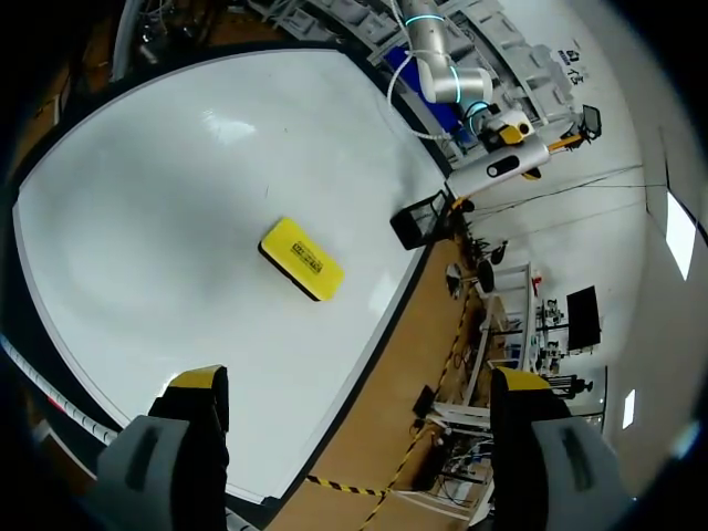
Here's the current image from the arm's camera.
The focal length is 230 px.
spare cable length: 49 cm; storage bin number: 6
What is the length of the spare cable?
49 cm
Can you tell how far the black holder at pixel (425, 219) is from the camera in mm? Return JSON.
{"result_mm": 395}
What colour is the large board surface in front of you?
The board surface is white.
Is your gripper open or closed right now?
It's open
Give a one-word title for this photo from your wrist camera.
Robotics
